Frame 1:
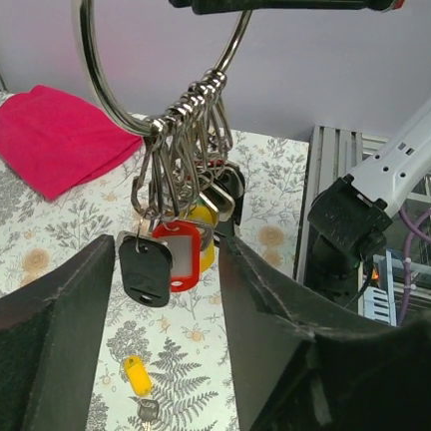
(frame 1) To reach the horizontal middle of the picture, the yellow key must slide right.
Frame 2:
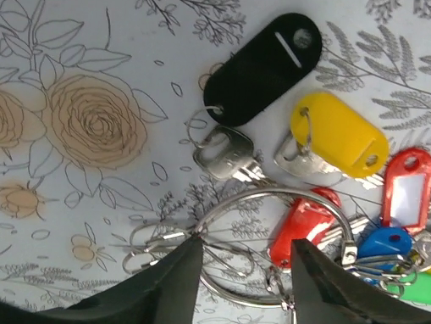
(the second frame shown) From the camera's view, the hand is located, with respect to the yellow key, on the left.
